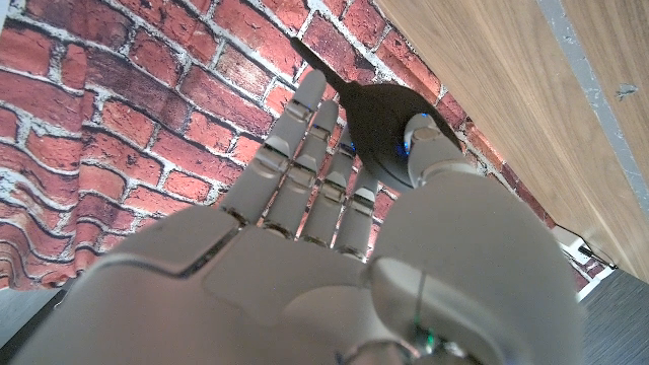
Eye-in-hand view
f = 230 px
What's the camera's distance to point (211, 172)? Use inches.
21.0 inches
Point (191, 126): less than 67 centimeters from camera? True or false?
true
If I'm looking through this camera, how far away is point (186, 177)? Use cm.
52.2 centimeters
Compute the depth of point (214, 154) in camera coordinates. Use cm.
51.2 centimeters
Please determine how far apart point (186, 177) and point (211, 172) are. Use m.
0.056 meters
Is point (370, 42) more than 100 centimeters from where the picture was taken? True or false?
false
